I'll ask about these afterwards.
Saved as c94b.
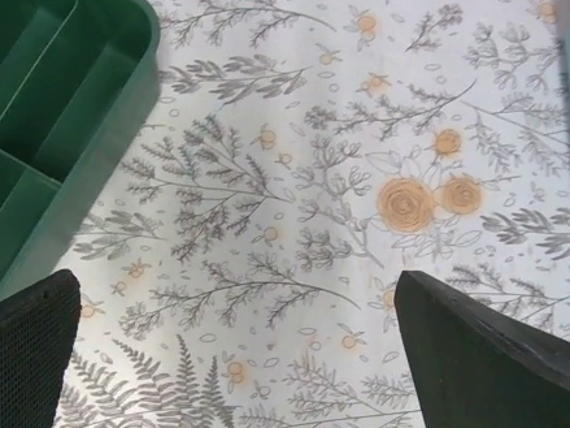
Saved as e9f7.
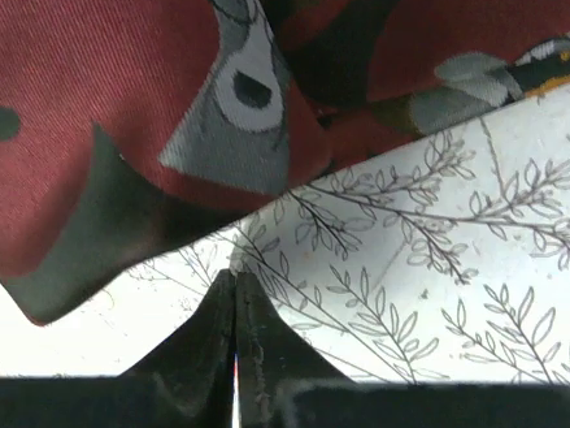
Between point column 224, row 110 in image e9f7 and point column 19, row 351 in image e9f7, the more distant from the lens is point column 19, row 351 in image e9f7.
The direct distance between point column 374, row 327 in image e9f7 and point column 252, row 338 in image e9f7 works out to 56 millimeters.
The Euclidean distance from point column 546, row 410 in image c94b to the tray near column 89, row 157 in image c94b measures 278 millimeters.
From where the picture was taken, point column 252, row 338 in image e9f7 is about 95 millimeters away.
